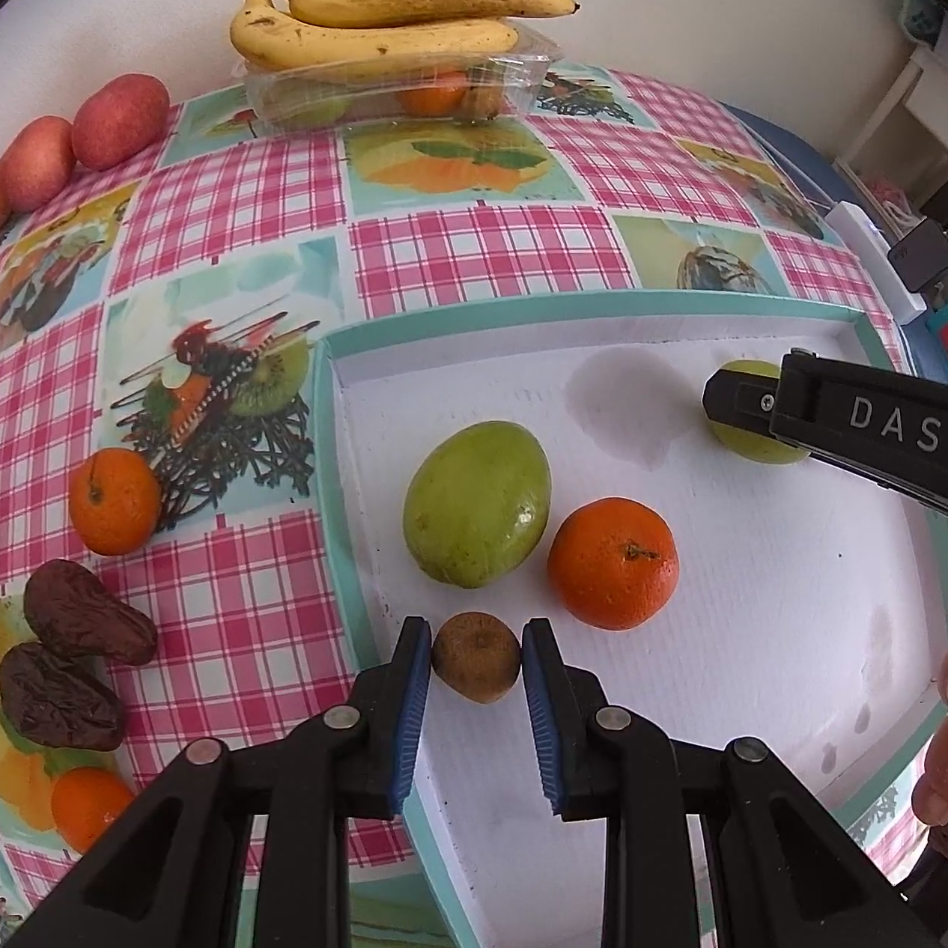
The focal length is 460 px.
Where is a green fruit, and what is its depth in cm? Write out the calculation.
Pixel: (477, 500)
Edges: (407, 545), (548, 465)
Size in the image = √((548 - 407)² + (545 - 465)²) = 162 px
Actual size ≈ 4.4 cm
Depth = focal length · actual size / size in the image = 460 · 4.4 / 162 = 12.5 cm
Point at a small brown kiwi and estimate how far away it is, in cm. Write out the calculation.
Pixel: (477, 653)
Edges: (439, 630), (515, 681)
Size in the image = √((515 - 439)² + (681 - 630)²) = 92 px
Actual size ≈ 2.4 cm
Depth = focal length · actual size / size in the image = 460 · 2.4 / 92 = 12.0 cm
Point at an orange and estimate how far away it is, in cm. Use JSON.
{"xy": [614, 558], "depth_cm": 11.8}
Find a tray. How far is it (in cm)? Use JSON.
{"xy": [806, 632], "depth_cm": 15.2}
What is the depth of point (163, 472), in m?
0.141
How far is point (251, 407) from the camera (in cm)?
15.1
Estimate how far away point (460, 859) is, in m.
0.119
